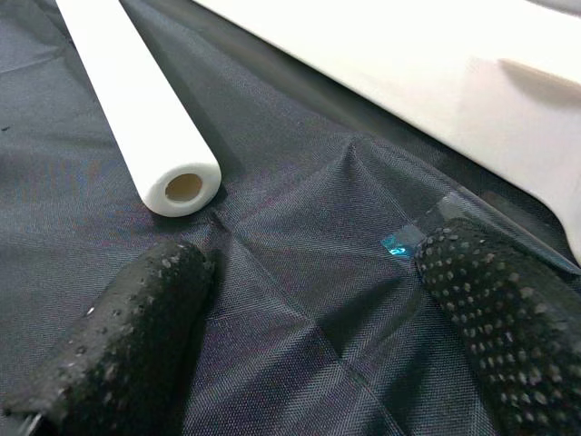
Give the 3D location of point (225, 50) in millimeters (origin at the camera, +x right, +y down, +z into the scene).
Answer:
(-33, -81, 179)

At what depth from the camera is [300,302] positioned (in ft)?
0.30

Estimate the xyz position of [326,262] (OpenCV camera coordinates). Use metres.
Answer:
(0.009, 0.013, 0.101)

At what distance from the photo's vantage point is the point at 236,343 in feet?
0.29

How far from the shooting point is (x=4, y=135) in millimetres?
145

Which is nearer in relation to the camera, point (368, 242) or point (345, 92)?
point (368, 242)

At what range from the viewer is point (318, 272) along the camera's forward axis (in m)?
0.10

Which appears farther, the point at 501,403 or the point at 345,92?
the point at 345,92

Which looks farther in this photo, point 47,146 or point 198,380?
point 47,146

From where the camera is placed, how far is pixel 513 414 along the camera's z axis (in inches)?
2.56

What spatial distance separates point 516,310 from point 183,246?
0.07 m

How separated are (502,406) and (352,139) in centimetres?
8.7

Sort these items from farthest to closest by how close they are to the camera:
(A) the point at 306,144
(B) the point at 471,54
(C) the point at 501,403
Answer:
(A) the point at 306,144 > (B) the point at 471,54 > (C) the point at 501,403

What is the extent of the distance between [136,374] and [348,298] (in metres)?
0.05

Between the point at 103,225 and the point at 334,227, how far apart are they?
69 mm

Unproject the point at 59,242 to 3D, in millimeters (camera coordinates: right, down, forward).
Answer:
(-69, 8, 108)

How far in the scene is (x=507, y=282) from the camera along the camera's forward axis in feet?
0.23

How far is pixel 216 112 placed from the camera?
0.15 metres

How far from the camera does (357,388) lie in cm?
8.0

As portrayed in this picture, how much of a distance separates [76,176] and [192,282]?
7.6cm

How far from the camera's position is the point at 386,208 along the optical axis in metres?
0.11

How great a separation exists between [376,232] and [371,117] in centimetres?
4.8

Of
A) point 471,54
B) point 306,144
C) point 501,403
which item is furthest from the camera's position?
point 306,144
